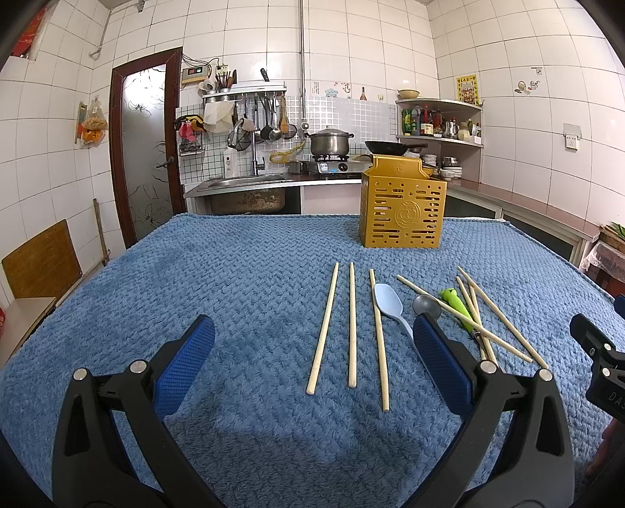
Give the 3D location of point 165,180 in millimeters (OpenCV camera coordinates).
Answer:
(-1141, -534, 1568)

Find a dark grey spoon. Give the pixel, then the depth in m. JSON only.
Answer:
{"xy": [427, 305], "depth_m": 0.255}

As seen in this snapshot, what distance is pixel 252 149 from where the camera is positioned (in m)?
1.497

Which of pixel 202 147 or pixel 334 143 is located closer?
pixel 334 143

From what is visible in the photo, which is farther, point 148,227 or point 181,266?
point 148,227

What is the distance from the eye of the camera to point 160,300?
277 millimetres

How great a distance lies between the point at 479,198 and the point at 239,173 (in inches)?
62.13

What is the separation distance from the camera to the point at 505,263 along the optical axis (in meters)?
0.360

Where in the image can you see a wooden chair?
(39, 269)

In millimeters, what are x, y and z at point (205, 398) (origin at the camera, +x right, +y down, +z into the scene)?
(-89, 125, 160)

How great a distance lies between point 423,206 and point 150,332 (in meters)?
0.459

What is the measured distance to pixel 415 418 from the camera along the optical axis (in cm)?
14.0

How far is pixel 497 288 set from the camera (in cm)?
28.6

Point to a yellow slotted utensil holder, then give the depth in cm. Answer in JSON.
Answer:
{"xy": [402, 206], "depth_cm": 40.1}

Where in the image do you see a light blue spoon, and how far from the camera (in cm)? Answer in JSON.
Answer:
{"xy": [388, 305], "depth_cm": 26.8}

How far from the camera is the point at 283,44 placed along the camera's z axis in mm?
1340

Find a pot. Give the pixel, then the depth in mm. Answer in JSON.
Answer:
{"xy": [327, 143], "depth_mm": 1363}

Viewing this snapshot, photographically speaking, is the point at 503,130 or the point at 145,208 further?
the point at 145,208

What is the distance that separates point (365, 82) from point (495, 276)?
1.911 m

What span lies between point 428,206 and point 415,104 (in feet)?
5.868

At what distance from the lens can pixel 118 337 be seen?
20.2 cm

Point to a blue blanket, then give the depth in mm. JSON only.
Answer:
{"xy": [234, 273], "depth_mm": 350}

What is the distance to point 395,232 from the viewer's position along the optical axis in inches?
16.56
